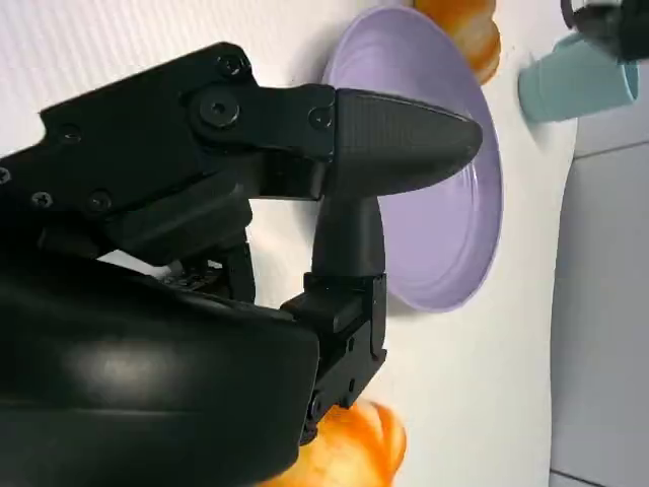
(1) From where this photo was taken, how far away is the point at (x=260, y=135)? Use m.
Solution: 0.07
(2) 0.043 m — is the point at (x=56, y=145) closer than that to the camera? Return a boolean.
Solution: False
